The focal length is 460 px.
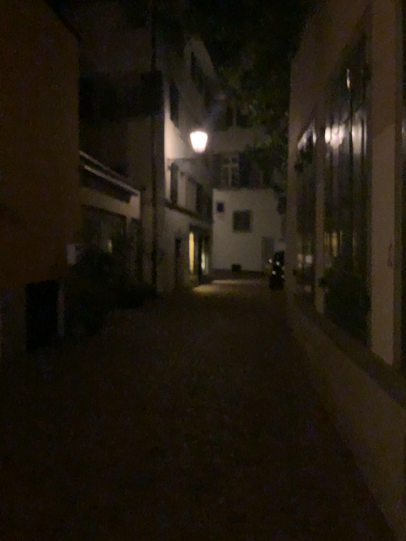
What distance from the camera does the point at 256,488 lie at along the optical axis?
9.51 ft

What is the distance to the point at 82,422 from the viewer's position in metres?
3.97

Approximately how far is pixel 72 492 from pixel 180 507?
2.35ft

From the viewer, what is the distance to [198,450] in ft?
11.3

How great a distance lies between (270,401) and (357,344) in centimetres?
162

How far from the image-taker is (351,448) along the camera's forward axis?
3305 mm

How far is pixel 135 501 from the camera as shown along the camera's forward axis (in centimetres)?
279

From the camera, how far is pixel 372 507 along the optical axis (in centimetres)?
265

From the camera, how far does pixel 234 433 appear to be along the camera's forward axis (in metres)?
3.77

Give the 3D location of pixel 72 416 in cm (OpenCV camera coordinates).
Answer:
(-117, 136, 410)

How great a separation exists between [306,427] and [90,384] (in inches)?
93.4

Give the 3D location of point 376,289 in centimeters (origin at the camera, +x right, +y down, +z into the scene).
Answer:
(108, 15, 283)

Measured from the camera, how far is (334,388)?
13.2 feet

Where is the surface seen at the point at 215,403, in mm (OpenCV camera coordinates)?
(132, 1358, 4469)

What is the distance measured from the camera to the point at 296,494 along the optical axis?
2816mm
